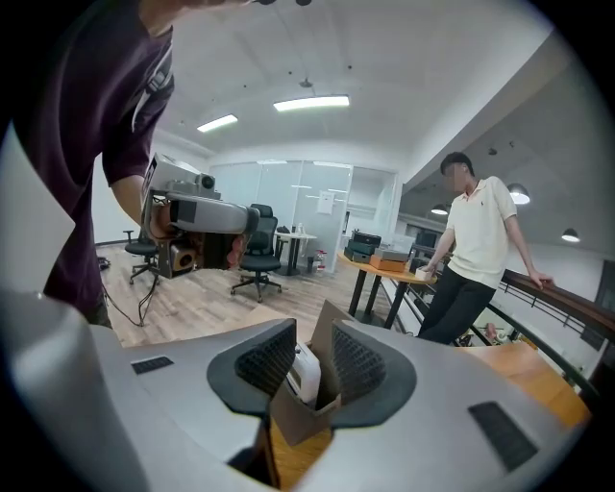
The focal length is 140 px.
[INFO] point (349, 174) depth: 304 centimetres.
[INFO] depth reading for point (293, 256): 306 centimetres.
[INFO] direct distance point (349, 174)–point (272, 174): 199 centimetres.
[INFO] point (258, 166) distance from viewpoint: 369 centimetres.
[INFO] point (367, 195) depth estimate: 337 centimetres.
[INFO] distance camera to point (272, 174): 359 centimetres.
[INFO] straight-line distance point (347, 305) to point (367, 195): 265 centimetres.
